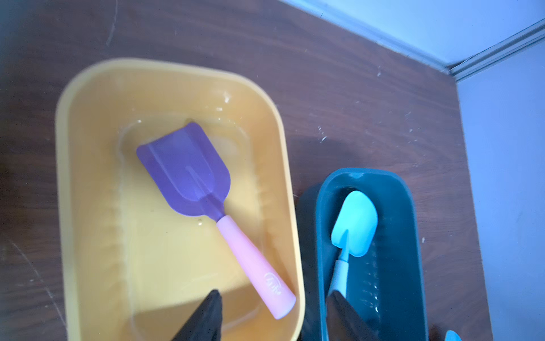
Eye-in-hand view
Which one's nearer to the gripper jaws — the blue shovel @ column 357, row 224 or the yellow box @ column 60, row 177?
the yellow box
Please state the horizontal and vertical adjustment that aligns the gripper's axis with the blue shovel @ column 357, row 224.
right 12.6 centimetres and down 9.8 centimetres
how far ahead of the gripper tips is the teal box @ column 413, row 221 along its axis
approx. 14.5 centimetres
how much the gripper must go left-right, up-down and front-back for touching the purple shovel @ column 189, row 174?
left 8.1 centimetres, up 0.6 centimetres and forward 10.6 centimetres
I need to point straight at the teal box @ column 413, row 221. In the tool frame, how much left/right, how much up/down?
right 19.3 centimetres and down 7.8 centimetres
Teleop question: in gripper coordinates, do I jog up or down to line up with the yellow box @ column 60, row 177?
up
